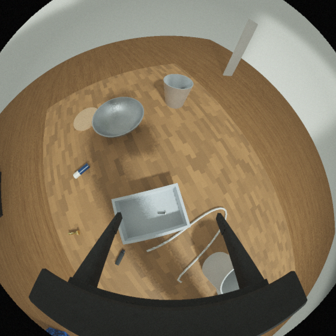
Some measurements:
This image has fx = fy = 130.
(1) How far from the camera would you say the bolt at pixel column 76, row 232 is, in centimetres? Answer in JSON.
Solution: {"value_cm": 21.6}
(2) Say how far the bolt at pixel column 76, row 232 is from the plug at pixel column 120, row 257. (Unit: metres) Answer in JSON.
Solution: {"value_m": 0.119}
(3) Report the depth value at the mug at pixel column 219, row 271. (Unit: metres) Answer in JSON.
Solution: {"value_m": 0.170}
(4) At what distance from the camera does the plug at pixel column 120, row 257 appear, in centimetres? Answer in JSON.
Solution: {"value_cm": 21.8}
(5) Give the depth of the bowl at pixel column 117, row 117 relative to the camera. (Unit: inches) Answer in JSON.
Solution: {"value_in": 13.1}
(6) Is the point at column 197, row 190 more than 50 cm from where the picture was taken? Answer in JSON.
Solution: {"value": false}
